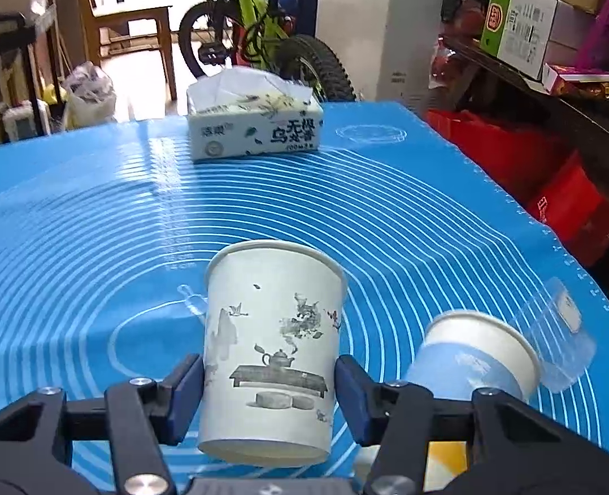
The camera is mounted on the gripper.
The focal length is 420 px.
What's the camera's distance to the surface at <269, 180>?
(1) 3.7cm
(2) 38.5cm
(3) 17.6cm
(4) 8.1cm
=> 2
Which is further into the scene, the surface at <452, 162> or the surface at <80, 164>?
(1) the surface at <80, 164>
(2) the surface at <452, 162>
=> 2
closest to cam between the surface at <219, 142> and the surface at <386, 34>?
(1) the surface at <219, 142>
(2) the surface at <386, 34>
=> 1
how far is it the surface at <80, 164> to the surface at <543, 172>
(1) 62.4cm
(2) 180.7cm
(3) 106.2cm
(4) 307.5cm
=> 3
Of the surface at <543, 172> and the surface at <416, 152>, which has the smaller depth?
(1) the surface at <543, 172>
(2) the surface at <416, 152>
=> 2
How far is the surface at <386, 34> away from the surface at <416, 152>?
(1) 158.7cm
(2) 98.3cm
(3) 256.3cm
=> 2
